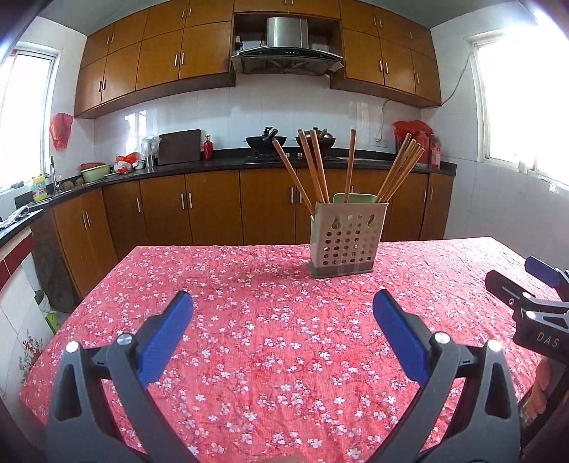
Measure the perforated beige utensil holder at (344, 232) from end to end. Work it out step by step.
Real span: about 15.3 cm
Opposite edges: (346, 275), (350, 194)
Span in pixels = sqrt((350 - 346)^2 + (275 - 194)^2) = 81 px
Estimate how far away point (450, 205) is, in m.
1.671
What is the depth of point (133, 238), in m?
1.438
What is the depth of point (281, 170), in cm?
141.3
